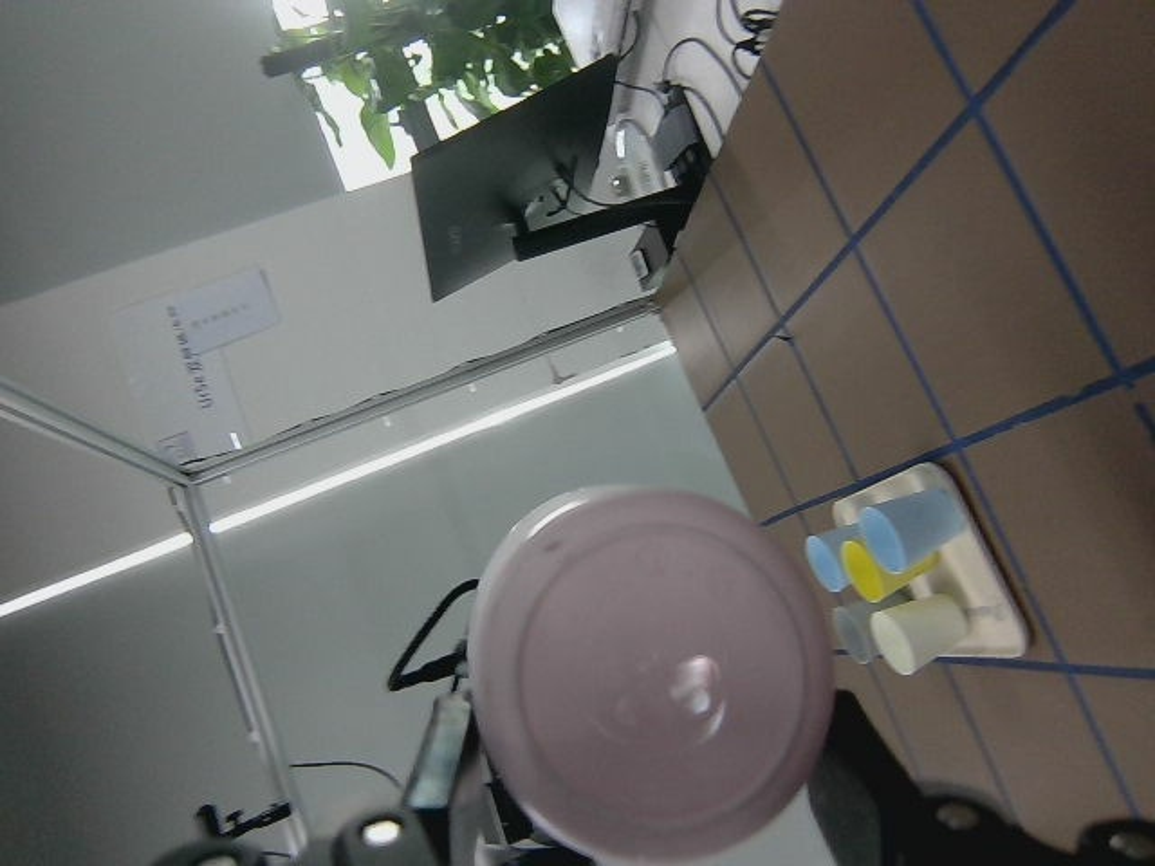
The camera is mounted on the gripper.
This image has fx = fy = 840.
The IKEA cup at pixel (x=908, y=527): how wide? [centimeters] 6.5 centimeters
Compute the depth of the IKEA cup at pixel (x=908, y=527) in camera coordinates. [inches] 34.0 inches
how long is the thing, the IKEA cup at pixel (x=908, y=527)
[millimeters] 102 millimeters
